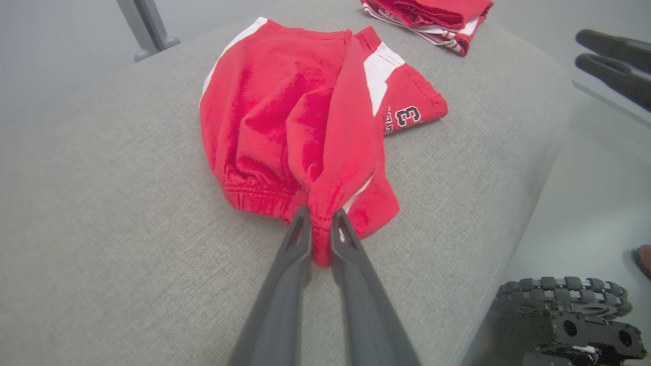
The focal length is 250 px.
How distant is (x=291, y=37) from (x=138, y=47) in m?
0.428

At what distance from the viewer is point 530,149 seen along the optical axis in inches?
11.32

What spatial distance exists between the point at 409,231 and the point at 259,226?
126 mm

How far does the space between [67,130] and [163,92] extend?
0.098 meters

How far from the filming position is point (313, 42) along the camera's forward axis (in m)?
0.316

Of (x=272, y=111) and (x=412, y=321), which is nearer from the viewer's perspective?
(x=412, y=321)

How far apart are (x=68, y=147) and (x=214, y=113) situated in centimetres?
14.4

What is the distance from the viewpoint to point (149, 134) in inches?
9.23

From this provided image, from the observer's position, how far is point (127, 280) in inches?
6.64

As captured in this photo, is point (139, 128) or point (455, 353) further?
point (139, 128)

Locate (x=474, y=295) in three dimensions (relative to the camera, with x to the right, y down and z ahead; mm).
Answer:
(126, 83, 205)

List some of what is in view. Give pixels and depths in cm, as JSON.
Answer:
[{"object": "garment", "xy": [300, 132], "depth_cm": 17.3}]

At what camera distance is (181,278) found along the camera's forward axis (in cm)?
17.3

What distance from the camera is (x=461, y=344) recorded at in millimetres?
187

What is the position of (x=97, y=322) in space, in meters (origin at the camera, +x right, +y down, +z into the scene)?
(-0.147, 0.083, 0.155)

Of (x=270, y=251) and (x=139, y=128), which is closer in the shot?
(x=270, y=251)

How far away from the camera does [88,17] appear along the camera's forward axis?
42.9cm

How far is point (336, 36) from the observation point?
32.0cm
